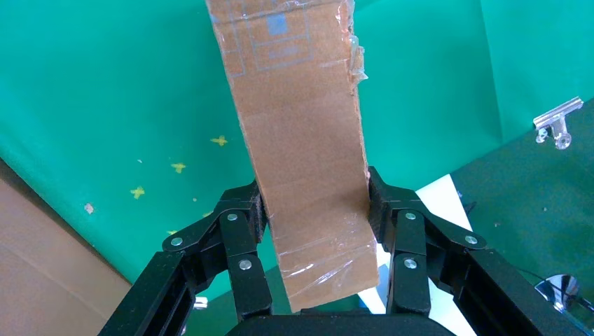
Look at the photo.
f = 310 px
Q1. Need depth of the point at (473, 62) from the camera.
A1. 39.8 cm

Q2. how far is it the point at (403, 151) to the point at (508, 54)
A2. 18.7 cm

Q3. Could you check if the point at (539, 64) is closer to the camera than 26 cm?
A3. no

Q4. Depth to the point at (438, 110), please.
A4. 41.8 cm

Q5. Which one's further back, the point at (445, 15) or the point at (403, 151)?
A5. the point at (403, 151)

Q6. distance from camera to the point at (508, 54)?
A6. 40.5 cm

